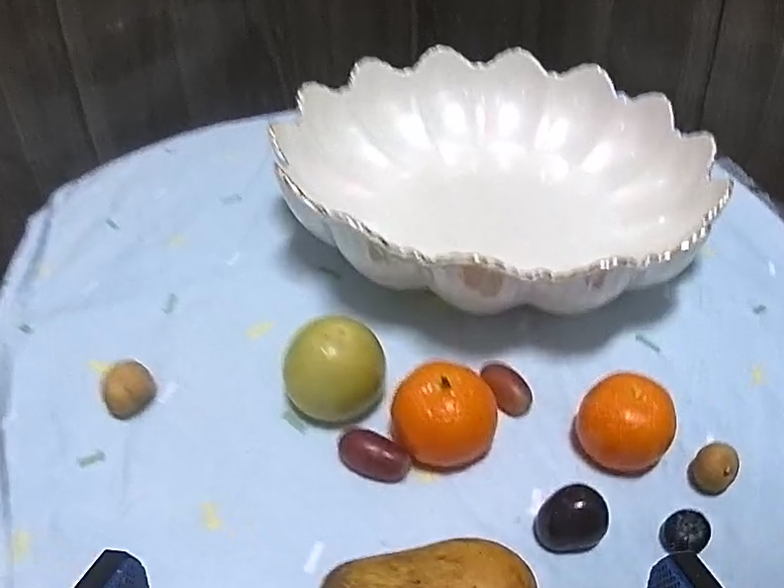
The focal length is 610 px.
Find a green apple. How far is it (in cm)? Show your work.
Location: (336, 364)
Edges: (334, 315), (334, 424)
Apparent span = 424 − 315 = 109 px
Real span ≈ 4.8 cm
Depth = focal length × real span / apparent span = 610 × 4.8 / 109 = 26.9 cm
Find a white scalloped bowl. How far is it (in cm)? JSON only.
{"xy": [495, 185], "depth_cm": 40.8}
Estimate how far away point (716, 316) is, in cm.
32.5
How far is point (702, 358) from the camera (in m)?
0.303
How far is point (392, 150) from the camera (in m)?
0.423
